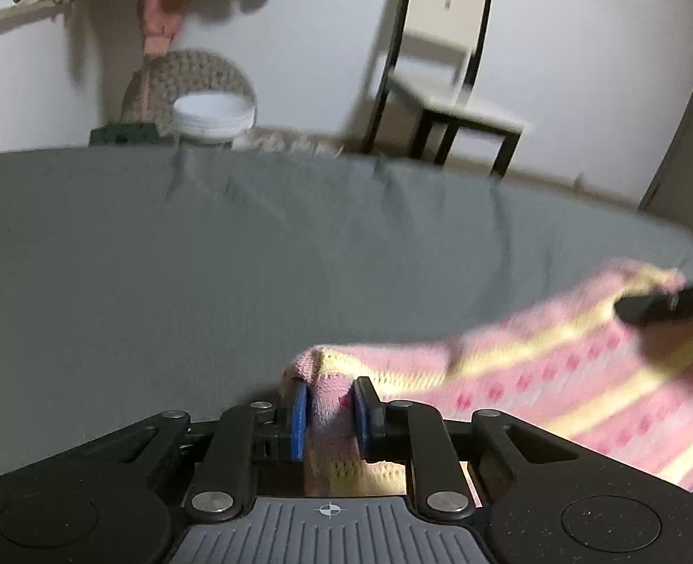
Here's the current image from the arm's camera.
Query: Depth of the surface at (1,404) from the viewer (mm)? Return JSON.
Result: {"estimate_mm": 131}
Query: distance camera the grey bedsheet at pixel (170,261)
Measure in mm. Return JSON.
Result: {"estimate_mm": 230}
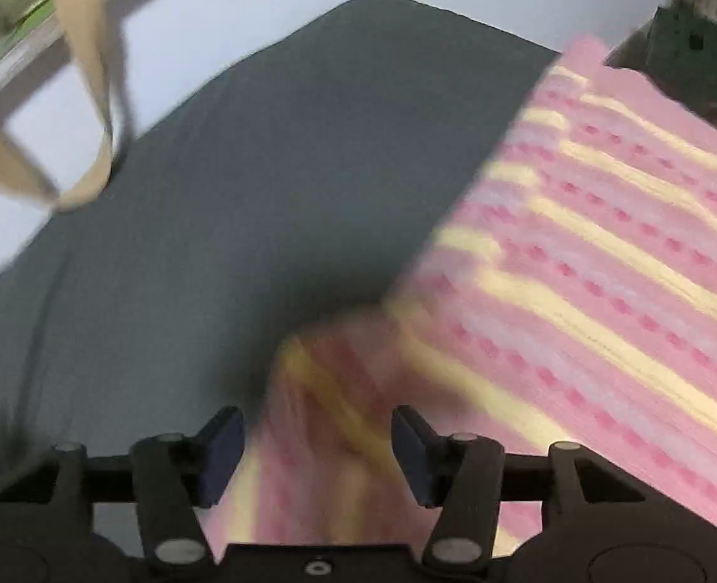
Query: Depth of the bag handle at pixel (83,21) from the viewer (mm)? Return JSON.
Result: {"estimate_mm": 272}
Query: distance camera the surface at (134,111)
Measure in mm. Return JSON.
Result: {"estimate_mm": 377}
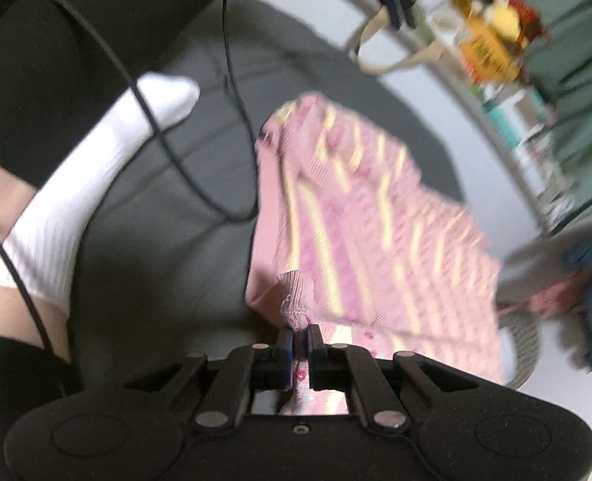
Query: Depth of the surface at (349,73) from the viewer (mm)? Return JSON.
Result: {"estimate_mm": 522}
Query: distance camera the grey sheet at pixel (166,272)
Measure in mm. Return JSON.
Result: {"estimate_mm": 188}
